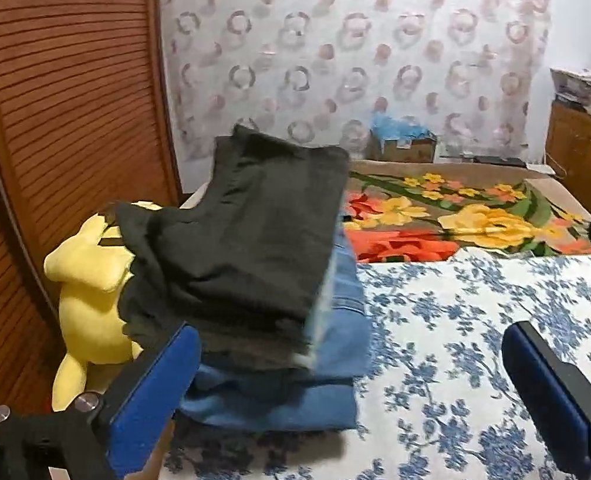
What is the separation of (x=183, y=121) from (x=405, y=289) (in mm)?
2064

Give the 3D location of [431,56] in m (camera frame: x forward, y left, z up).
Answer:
(1.681, -0.712, 1.003)

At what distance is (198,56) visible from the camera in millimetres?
1883

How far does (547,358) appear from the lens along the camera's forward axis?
0.074 meters

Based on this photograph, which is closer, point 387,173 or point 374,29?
point 387,173

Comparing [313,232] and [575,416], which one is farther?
[313,232]

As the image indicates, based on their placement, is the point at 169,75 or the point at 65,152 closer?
the point at 65,152

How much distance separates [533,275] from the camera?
1.229 ft

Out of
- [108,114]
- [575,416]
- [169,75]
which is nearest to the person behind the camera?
[575,416]

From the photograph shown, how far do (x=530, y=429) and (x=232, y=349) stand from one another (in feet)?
0.792

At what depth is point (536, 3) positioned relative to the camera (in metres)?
1.367

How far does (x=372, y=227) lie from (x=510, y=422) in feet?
2.565

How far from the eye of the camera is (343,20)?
167.3 cm

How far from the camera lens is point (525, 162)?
1804 mm

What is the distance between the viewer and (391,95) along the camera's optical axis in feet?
6.001

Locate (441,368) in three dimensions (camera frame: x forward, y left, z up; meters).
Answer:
(0.290, -0.127, -0.117)

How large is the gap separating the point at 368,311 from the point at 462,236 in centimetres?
67.6

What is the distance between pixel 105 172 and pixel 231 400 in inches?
32.38

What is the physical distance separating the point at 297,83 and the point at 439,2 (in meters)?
0.922

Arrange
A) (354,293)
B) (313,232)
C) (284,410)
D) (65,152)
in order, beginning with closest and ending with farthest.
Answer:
1. (284,410)
2. (313,232)
3. (354,293)
4. (65,152)

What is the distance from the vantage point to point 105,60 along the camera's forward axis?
770 millimetres

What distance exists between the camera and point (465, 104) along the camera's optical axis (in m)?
1.758

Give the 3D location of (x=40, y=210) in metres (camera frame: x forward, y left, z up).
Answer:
(0.607, 0.531, 0.051)
